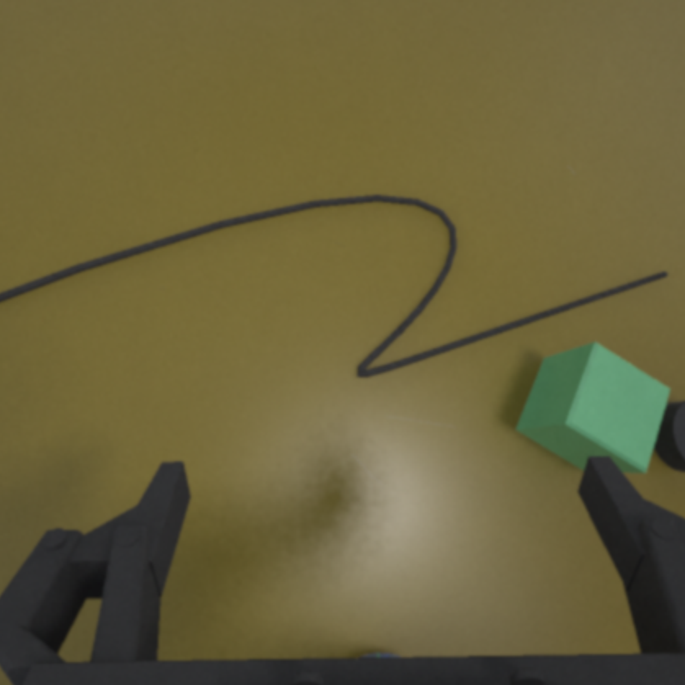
<question>Which is nearer in depth, the cube @ (594, 407) or pixel (646, 116)?</question>
<answer>The cube @ (594, 407) is the nearer one.</answer>
<question>How far from the camera would you say pixel (277, 540) is?</question>
<answer>Somewhere near 22.8cm.</answer>
<question>Report the depth value at pixel (566, 316).</question>
<answer>Looks like 28.7cm.</answer>
<question>What's the distance between pixel (216, 304) and the cube @ (594, 407)?</question>
<answer>Looks like 17.1cm.</answer>
